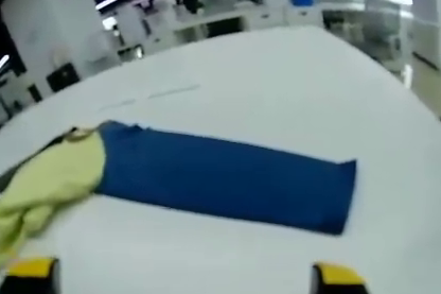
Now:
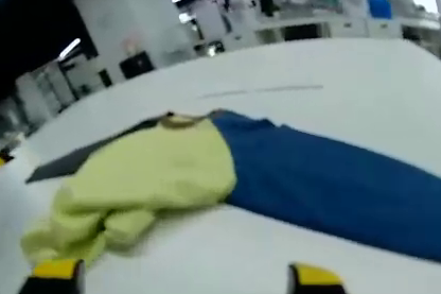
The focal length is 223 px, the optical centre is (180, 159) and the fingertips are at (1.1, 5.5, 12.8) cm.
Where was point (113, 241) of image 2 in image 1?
[29, 230]
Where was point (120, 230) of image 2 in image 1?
[32, 222]
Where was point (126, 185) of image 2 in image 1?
[36, 190]
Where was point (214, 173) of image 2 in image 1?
[86, 173]
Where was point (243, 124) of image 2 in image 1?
[121, 131]
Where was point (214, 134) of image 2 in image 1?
[98, 142]
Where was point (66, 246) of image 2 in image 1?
[2, 240]
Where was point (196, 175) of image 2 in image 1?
[74, 176]
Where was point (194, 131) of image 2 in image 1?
[86, 141]
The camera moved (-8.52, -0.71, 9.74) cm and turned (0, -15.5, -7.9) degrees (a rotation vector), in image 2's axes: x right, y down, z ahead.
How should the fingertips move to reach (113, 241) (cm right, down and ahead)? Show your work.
Match in image 1: (29, 230)
Lens distortion: too large to triangulate
Estimated depth ≈ 20.5 cm
Right of the camera ≈ -6.7 cm
Down from the camera ≈ 8.2 cm
Offset = (right, down, depth) − fingertips = (-6.7, 8.2, 20.5) − (1.1, 5.5, 12.8) = (-7.8, 2.7, 7.7) cm
Between the fingers? no
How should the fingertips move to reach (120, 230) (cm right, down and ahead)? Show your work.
Match in image 1: (32, 222)
Lens distortion: too large to triangulate
Estimated depth ≈ 20.6 cm
Right of the camera ≈ -5.9 cm
Down from the camera ≈ 7.0 cm
Offset = (right, down, depth) − fingertips = (-5.9, 7.0, 20.6) − (1.1, 5.5, 12.8) = (-7.0, 1.5, 7.8) cm
Between the fingers? no
